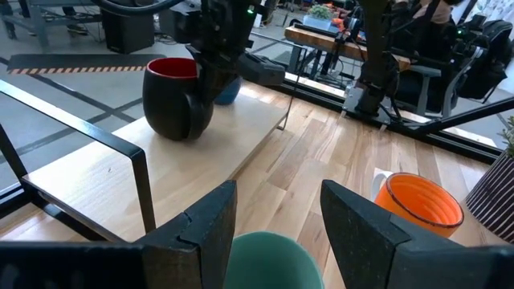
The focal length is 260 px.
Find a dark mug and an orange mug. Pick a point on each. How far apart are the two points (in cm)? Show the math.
Dark mug: pixel (177, 111), depth ≈ 35.7 cm
Orange mug: pixel (409, 195), depth ≈ 34.0 cm
Offset across the image ≈ 33.0 cm
Depth offset = 35.7 - 34.0 = 1.7 cm
Straight-line distance = √(offset across the image² + depth offset²) = √(33.0² + 1.7²) = 33.0 cm
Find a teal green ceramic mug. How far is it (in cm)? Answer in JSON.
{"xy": [271, 264], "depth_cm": 23.8}
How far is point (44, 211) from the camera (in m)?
0.32
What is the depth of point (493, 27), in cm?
135.9
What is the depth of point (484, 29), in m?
1.41
